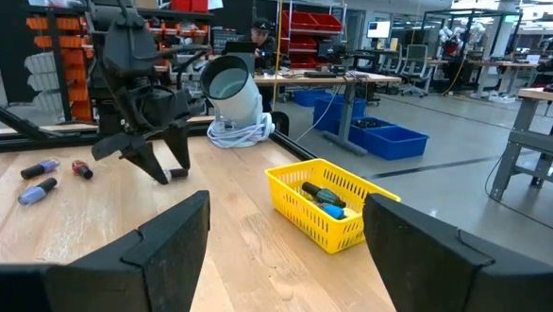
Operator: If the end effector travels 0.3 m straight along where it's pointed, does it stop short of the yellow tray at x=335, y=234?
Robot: No.
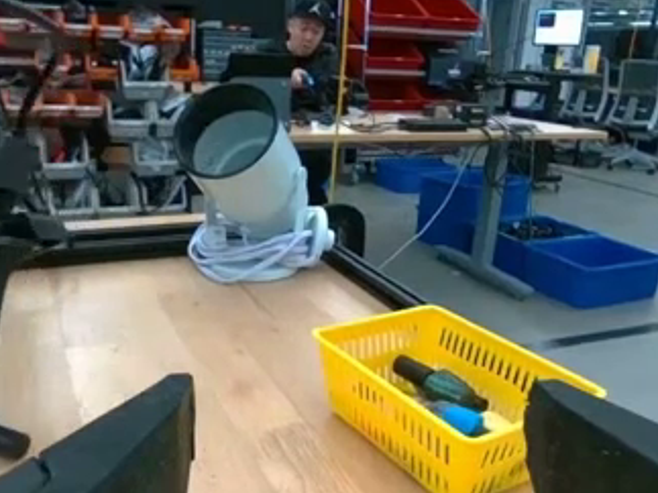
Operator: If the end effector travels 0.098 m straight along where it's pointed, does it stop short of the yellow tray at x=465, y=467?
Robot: Yes.
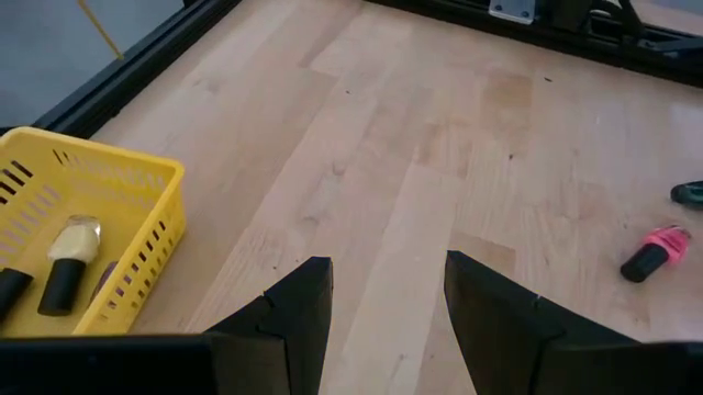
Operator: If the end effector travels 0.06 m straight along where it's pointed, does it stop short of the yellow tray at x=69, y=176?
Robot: Yes.
